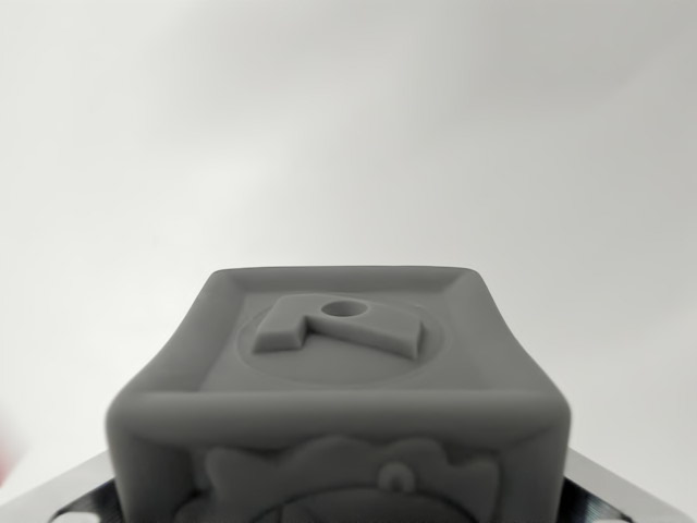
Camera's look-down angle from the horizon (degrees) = 73
